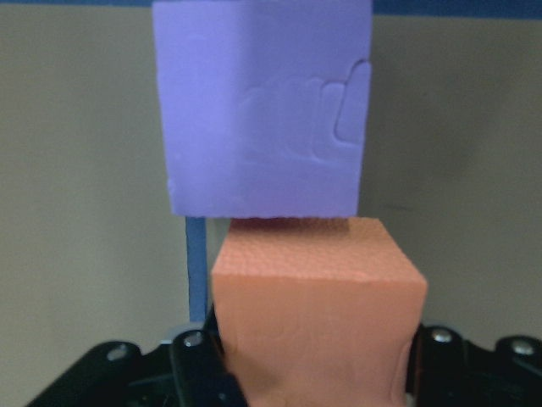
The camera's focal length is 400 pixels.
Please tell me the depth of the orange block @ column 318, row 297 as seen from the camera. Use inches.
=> The orange block @ column 318, row 297 sits 4.1 inches from the camera.
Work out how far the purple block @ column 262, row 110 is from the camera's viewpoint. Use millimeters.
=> Relative to the camera, the purple block @ column 262, row 110 sits at a depth of 112 millimeters.
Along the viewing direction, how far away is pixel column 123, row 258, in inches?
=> In camera coordinates, pixel column 123, row 258 has a depth of 8.0 inches.
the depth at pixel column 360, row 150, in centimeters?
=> From the viewpoint of this photo, pixel column 360, row 150 is 11.5 centimeters away.
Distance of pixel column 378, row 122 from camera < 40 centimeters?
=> yes
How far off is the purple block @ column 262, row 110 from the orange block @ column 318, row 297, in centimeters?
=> From the orange block @ column 318, row 297 to the purple block @ column 262, row 110 it is 5.4 centimeters.
